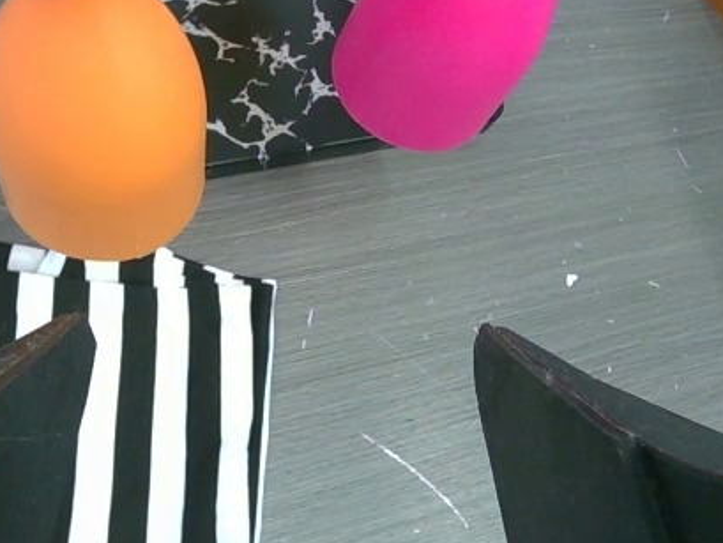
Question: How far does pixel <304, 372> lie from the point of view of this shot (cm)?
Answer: Maybe 40.5 centimeters.

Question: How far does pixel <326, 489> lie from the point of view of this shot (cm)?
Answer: Maybe 38.7 centimeters.

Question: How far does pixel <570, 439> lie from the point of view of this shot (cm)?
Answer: Maybe 10.2 centimeters.

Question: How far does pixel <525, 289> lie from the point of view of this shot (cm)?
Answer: Maybe 46.8 centimeters.

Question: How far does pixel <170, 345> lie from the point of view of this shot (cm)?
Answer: Maybe 37.5 centimeters.

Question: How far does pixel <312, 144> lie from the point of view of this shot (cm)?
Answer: Maybe 43.3 centimeters.

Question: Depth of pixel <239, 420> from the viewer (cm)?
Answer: Depth: 37.1 centimeters.

